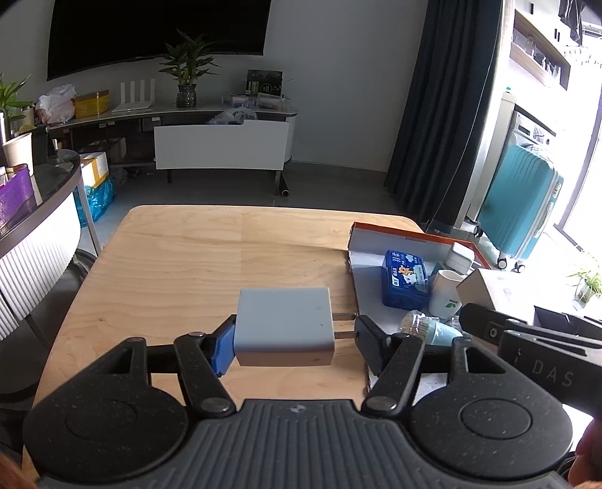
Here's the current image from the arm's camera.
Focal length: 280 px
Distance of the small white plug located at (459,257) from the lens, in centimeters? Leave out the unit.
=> 36.9
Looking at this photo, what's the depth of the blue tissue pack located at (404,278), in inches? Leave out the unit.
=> 13.7
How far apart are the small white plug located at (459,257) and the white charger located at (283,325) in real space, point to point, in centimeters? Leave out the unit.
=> 34.1
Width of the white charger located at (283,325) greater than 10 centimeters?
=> no
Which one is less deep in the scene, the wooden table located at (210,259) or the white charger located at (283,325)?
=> white charger
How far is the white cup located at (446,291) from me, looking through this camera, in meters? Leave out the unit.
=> 0.314
